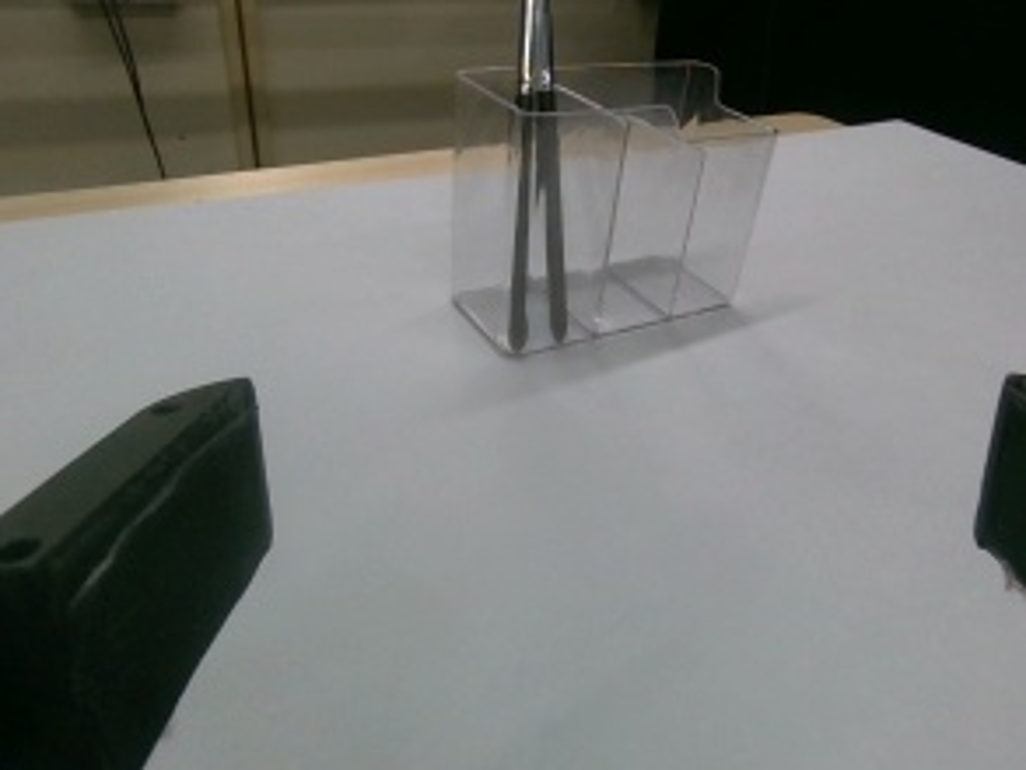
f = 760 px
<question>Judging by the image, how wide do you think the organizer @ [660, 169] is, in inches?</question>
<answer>5.2 inches or so.</answer>
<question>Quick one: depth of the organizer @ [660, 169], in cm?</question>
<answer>Depth: 29.5 centimeters.</answer>
